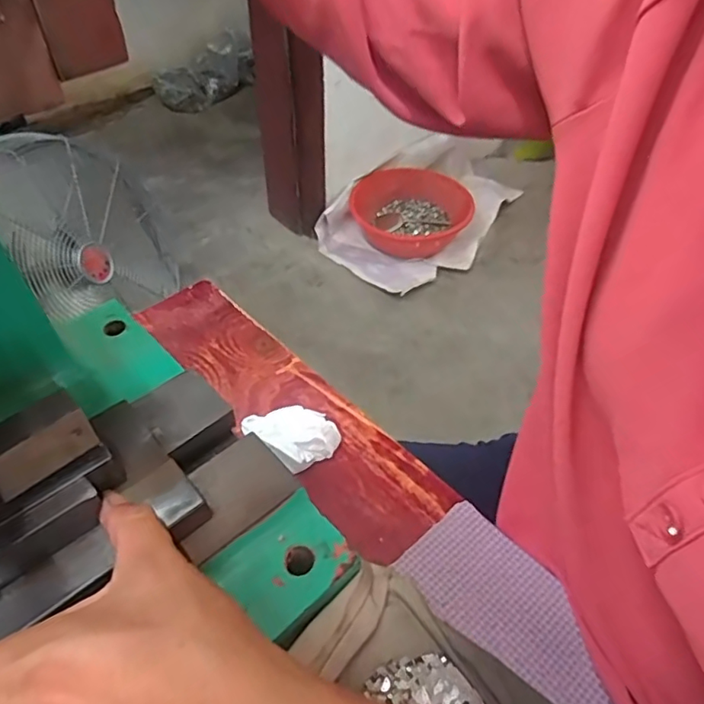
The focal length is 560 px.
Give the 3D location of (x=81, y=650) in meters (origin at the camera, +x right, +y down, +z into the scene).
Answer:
(-0.091, 0.100, 0.186)

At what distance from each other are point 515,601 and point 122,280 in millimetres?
1093

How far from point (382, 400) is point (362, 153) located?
2.716 feet

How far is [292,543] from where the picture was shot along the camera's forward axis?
0.284m

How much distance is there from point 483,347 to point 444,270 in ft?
1.015

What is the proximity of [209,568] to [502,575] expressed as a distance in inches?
6.64

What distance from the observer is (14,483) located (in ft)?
0.710

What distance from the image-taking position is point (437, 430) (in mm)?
1260

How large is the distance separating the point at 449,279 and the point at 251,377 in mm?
1307

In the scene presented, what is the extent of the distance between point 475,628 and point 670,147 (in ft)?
0.825

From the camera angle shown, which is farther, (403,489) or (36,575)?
(403,489)

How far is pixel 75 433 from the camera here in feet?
0.738

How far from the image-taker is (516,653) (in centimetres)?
29.6

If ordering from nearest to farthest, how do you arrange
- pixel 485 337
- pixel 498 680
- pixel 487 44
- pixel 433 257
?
pixel 487 44 → pixel 498 680 → pixel 485 337 → pixel 433 257

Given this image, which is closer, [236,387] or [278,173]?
[236,387]

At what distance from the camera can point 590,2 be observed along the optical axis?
216 mm

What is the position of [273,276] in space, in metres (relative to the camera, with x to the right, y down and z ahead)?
(-0.239, -0.229, 1.682)

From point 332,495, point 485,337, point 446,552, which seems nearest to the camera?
point 446,552

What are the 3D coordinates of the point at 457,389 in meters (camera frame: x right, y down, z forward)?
(0.257, 0.092, 1.355)

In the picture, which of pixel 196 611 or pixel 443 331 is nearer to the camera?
pixel 196 611

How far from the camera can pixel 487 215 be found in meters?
1.817

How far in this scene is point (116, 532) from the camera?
0.753 ft

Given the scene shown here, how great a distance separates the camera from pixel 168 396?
0.331 metres
